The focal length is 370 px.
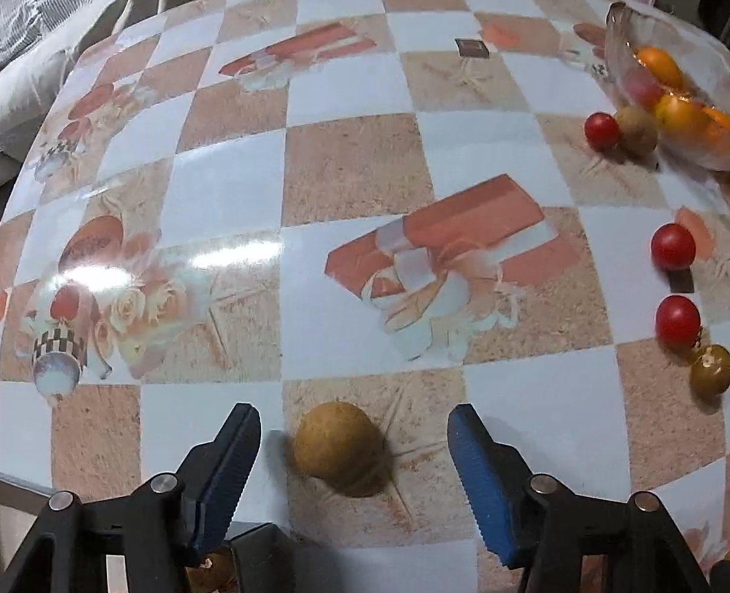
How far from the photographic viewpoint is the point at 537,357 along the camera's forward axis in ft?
0.42

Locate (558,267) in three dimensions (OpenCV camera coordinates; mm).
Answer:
(80, -13, 140)

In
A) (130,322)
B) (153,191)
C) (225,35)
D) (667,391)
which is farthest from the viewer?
(225,35)

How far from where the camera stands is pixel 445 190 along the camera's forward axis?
156mm

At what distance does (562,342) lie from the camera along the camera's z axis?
0.424 feet

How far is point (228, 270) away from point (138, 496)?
10.5 centimetres

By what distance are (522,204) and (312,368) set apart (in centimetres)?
11.3

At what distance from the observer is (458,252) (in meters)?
0.14

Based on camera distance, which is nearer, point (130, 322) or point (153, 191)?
point (130, 322)

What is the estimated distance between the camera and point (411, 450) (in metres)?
0.12

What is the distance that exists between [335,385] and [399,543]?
2.46 inches

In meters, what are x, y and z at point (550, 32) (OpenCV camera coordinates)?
(0.142, -0.202, 0.205)

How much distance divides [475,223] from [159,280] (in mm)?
143

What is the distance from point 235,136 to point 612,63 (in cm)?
22.6

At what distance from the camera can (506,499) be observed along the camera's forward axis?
67mm

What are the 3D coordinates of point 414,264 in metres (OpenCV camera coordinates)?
(0.019, -0.013, 0.145)

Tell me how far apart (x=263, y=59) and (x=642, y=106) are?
237mm

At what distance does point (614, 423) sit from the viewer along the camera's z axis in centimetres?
11.6

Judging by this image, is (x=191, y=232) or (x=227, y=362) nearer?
(x=227, y=362)

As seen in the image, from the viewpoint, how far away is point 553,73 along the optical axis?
18.5cm

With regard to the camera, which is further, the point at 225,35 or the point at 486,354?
the point at 225,35

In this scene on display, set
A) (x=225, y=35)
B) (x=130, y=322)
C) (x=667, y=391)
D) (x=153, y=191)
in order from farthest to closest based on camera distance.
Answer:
(x=225, y=35) → (x=153, y=191) → (x=130, y=322) → (x=667, y=391)

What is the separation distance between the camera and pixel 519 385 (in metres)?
0.13
